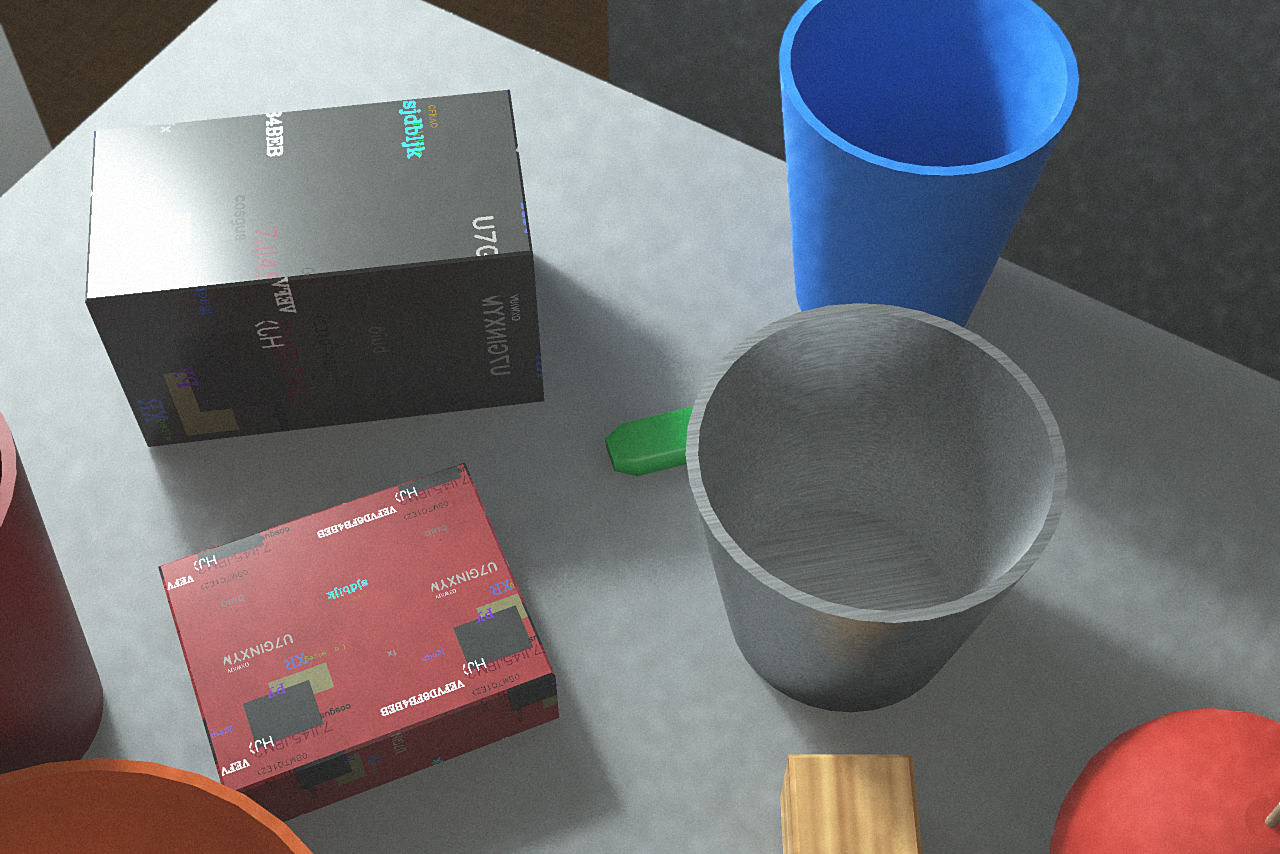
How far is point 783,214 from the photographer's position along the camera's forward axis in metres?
0.55

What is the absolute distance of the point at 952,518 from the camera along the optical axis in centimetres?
45.9

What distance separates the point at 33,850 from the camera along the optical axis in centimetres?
40.5

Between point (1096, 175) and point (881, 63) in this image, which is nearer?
point (881, 63)

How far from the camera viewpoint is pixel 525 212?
0.46 m

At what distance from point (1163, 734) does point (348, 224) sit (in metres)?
0.25

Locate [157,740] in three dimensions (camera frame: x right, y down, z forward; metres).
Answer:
(-0.129, 0.084, 0.447)

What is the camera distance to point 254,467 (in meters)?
0.49

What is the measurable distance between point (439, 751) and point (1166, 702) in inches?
7.71

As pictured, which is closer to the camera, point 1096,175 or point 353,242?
point 353,242

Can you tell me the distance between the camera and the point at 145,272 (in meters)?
0.45

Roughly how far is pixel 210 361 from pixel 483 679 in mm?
123

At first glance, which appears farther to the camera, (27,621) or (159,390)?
(159,390)

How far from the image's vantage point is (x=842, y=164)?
441 mm

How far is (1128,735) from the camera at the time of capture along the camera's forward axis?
39.3cm

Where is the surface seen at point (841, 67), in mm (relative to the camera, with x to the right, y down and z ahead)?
(59, -106, 492)

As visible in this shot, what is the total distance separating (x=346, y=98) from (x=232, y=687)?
0.779 feet
